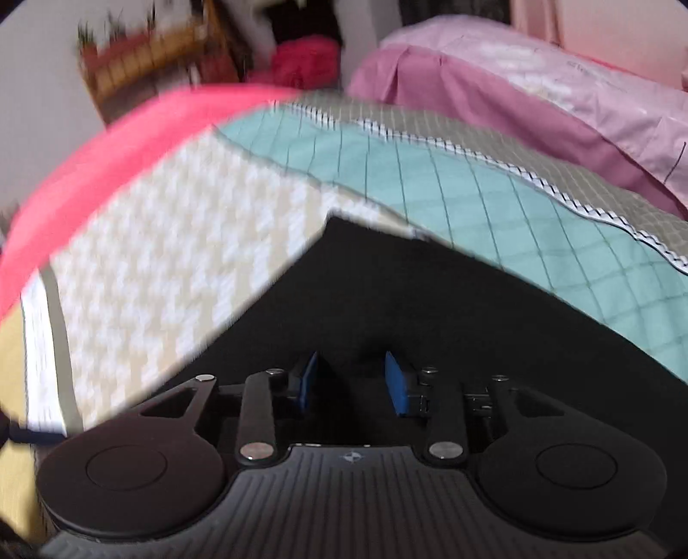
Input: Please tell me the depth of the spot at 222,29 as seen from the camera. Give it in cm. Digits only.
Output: 121.8
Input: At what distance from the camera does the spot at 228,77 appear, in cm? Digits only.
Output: 143.0
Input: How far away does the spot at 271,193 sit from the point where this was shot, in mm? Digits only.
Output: 322
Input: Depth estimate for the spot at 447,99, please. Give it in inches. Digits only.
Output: 27.0
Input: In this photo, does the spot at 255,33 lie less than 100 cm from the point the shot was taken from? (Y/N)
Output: N.
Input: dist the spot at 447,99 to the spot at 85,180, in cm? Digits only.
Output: 82.6
